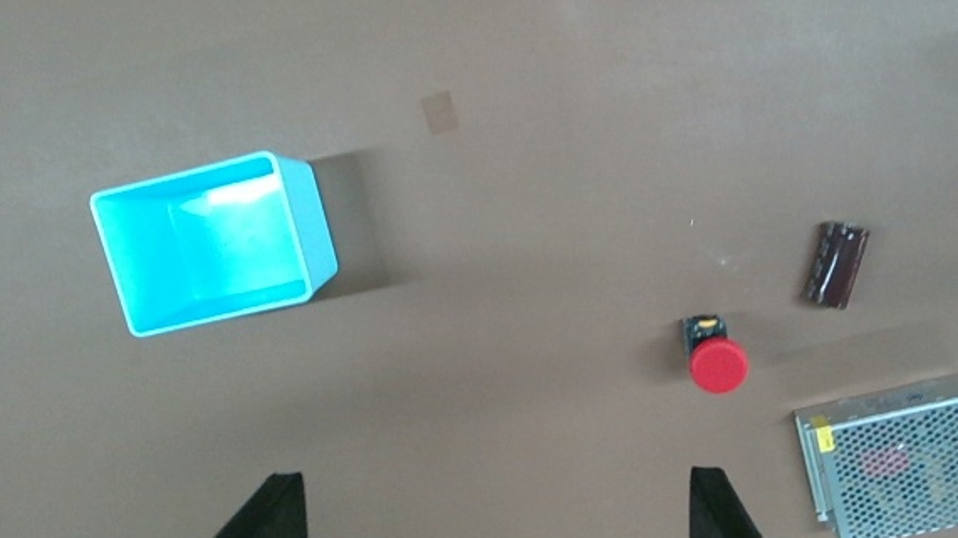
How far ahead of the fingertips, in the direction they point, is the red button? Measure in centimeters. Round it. 27 centimeters
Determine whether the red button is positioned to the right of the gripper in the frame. yes
